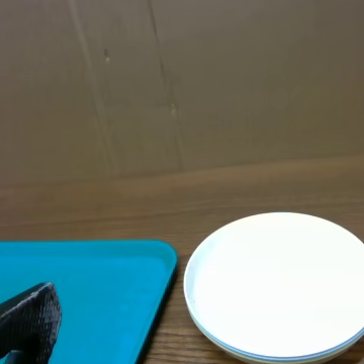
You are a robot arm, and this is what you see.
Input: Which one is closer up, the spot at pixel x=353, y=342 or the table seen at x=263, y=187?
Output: spot at pixel x=353, y=342
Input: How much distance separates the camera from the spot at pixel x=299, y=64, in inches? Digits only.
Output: 20.7
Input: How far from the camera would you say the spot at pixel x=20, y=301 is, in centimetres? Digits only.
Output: 8.2
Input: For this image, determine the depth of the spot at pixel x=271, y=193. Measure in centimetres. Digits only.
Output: 50.4
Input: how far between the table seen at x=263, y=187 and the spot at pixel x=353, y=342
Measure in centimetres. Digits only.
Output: 31.3
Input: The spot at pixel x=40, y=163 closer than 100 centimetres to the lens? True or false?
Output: true
